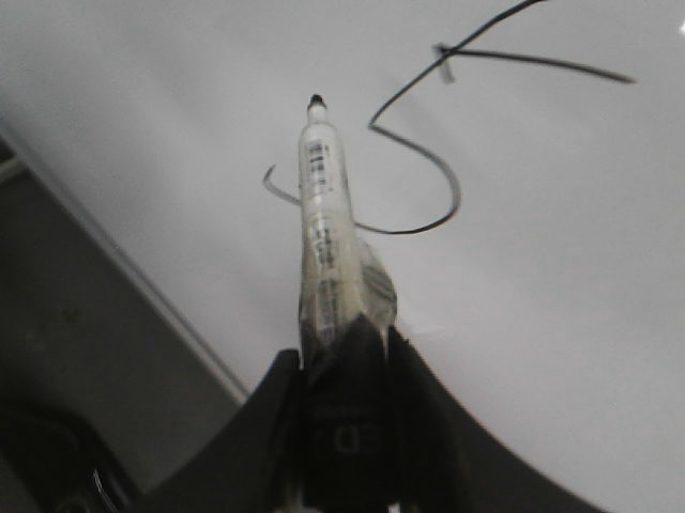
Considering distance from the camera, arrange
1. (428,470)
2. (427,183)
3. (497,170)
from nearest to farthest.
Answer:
(428,470) < (497,170) < (427,183)

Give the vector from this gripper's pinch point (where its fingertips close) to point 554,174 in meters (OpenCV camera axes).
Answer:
(0.094, -0.063, 0.121)

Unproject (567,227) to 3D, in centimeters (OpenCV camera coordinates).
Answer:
(10.4, -0.8, 24.1)

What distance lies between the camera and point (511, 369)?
275 mm

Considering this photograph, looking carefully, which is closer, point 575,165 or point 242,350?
point 575,165

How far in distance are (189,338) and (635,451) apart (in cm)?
30.9

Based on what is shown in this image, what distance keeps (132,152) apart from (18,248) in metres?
0.918

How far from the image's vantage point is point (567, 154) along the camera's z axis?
0.763ft

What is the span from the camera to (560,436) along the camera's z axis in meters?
0.270

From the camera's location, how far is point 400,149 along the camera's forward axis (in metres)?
0.274

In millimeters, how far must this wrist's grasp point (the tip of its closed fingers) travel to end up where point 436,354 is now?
191

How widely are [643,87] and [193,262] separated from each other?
299mm

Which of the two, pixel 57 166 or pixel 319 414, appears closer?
pixel 319 414

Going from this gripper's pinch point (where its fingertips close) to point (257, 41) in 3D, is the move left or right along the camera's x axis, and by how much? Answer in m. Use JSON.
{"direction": "left", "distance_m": 0.050}

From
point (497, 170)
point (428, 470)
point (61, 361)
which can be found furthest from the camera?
point (61, 361)

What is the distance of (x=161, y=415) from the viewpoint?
3.421 feet

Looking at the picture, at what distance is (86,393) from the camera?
3.394 feet

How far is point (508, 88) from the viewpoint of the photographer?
0.780 feet

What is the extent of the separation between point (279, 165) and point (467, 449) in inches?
10.35

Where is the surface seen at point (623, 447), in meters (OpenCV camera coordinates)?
(0.136, 0.097, 0.254)

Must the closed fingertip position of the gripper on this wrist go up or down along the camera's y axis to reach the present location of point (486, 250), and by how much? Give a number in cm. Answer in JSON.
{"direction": "up", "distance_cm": 2.9}

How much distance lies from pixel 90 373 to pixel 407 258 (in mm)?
960

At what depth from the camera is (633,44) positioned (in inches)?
8.22

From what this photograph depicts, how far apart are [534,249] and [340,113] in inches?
4.84

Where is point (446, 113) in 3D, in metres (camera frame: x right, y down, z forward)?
(0.052, -0.063, 0.256)

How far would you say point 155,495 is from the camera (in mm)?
64
